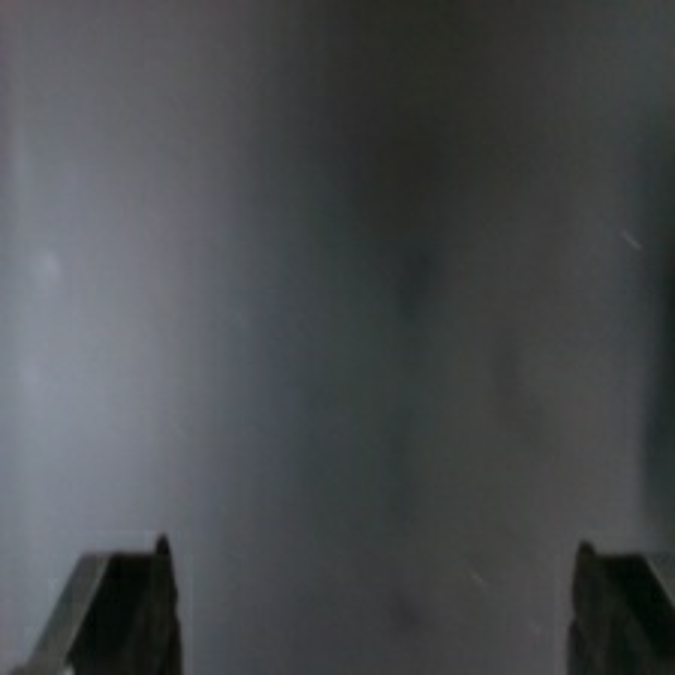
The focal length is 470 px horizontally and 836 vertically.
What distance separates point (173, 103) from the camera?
0.458 feet

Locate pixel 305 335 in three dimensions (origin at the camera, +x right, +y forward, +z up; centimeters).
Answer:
(-1.1, 14.9, -0.1)

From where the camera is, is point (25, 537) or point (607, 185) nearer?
point (607, 185)

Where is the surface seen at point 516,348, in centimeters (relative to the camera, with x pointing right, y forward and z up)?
(5.4, 14.8, -0.3)

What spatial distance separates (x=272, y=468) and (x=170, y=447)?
34 mm

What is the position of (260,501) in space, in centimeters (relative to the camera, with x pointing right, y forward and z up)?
(-2.7, 15.9, -3.2)

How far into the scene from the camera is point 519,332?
0.483 feet

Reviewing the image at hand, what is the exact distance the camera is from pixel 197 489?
15.8cm

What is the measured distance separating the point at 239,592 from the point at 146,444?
0.042 meters

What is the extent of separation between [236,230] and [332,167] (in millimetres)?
31

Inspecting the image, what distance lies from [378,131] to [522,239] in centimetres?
4.7

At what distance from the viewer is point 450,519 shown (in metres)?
0.158

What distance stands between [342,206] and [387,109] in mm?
20

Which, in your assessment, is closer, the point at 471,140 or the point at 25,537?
the point at 471,140

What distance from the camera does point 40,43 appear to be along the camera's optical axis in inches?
5.42

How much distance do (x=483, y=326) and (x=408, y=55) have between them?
51mm

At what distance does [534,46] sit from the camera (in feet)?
0.440

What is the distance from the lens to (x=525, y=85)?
136 millimetres

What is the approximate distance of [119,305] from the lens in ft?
0.490

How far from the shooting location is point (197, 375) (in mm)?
152
